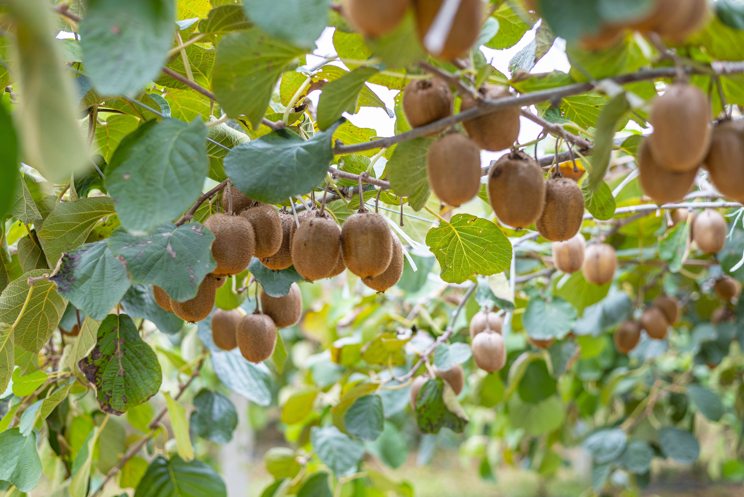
the brown fuzzy kiwi seen at (681, 128) - width: 4.5 cm.
physical length of the brown fuzzy kiwi seen at (681, 128): 6.4 cm.
the brown fuzzy kiwi seen at (681, 128) vs the green leaf seen at (280, 164) farther: The green leaf.
